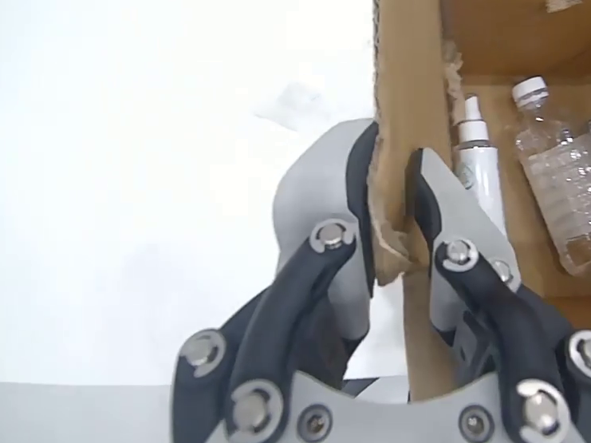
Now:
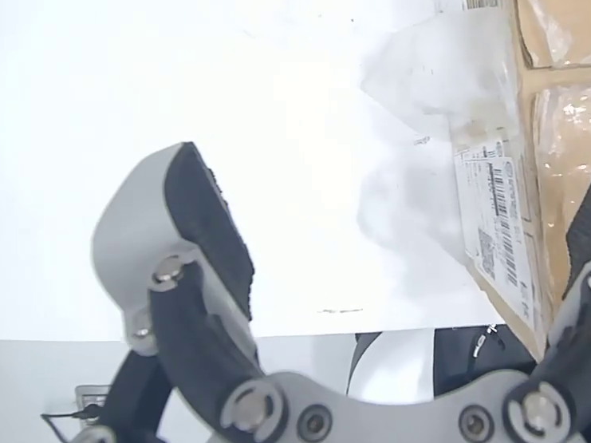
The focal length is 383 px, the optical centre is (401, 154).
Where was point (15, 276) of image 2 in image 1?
[29, 321]
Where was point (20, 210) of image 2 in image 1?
[42, 260]
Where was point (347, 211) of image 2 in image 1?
hidden
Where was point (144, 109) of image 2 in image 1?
[167, 176]
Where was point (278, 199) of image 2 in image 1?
[277, 257]
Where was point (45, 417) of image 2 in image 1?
out of view
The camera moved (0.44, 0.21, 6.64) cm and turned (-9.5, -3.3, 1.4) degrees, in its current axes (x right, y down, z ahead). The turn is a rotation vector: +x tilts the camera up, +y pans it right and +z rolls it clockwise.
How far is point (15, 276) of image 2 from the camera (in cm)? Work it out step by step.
Match in image 1: (29, 321)
Lens distortion: too large to triangulate
Depth: about 28.6 cm
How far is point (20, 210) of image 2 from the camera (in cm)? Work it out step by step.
Match in image 1: (42, 260)
Lens distortion: too large to triangulate
Depth: about 28.7 cm
